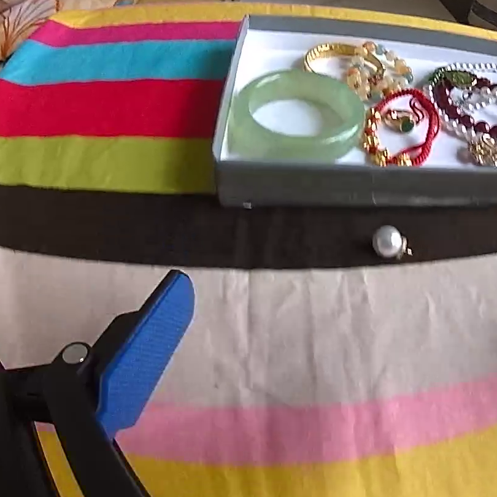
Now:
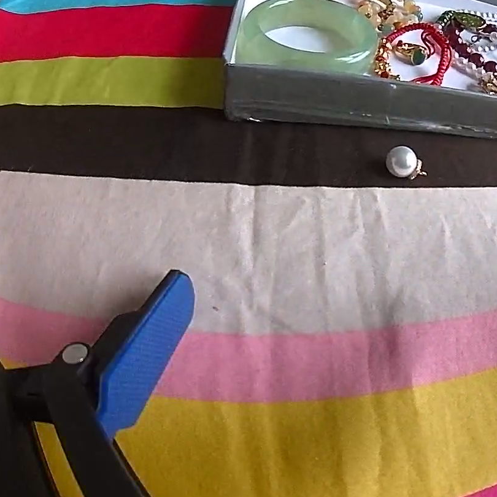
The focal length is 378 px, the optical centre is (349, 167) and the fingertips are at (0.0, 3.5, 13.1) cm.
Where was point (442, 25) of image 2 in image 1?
[432, 85]
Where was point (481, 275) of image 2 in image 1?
[465, 347]
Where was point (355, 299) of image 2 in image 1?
[342, 376]
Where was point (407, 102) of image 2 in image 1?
[392, 183]
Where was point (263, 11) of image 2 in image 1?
[252, 91]
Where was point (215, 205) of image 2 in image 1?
[213, 291]
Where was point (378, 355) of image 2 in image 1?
[363, 425]
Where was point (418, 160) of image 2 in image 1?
[404, 238]
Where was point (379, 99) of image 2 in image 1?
[364, 185]
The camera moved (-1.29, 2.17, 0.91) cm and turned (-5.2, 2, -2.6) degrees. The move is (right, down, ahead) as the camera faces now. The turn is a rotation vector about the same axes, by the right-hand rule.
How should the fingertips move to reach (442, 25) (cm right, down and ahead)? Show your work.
In image 1: (432, 85)
Lens distortion: too large to triangulate
Estimated depth ≈ 26.1 cm
Right of the camera ≈ 6.9 cm
Down from the camera ≈ -10.6 cm
From the fingertips = (right, down, depth) - fingertips = (6.9, -10.6, 26.1) - (0.0, 3.5, 13.1) = (6.9, -14.1, 13.0) cm
Would the fingertips close on that exact spot? no
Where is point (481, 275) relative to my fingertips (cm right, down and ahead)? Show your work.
In image 1: (465, 347)
Lens distortion: significant, but it mostly cancels in the depth
Corrected for the turn = (465, 347) rotated by (5.2, -2, 2.6) degrees = (440, 310)
Parallax in x = 440 - 481 = -41 px
Pixels from centre = 440 - 349 = 91 px
Depth = (focal length · move right - pixels from centre · move ahead) / parallax = (378 · (-1.29) - 91 · 0.91) / (-41) = (-487.62 - 82.81) / (-41) = -570.43 / (-41) = 13.9 cm
Right of the camera ≈ 5.3 cm
Down from the camera ≈ 4.3 cm
From the fingertips = (right, down, depth) - fingertips = (5.3, 4.3, 13.9) - (0.0, 3.5, 13.1) = (5.3, 0.8, 0.8) cm
Would the fingertips close on that exact spot? no
